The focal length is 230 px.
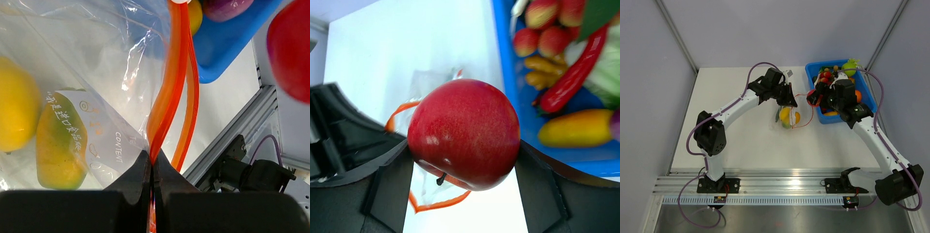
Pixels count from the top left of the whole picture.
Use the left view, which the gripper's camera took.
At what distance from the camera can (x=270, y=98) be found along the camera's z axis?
2.145 ft

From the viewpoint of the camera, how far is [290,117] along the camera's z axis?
69.1 cm

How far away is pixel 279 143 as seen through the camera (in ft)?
2.519

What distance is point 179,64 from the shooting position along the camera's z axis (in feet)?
0.414

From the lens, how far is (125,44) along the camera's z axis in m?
0.316

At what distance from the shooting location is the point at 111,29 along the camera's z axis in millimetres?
304

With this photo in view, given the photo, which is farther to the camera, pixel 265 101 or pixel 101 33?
pixel 265 101

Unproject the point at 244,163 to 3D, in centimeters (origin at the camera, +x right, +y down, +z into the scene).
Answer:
(20.2, 10.8, 50.2)

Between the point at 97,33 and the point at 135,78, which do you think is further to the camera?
the point at 135,78

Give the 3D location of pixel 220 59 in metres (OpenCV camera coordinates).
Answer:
(0.083, -0.072, 0.285)

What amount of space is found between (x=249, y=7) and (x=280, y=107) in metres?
0.458

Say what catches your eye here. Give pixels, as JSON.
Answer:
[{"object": "zipper strip", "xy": [170, 80]}]

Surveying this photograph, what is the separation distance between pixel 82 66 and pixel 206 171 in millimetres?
346

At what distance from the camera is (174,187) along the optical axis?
81 mm

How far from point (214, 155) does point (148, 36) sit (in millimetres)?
313

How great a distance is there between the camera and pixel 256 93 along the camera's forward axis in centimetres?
62.2

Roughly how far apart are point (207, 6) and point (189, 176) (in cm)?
32.4

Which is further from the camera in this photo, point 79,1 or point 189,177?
point 189,177
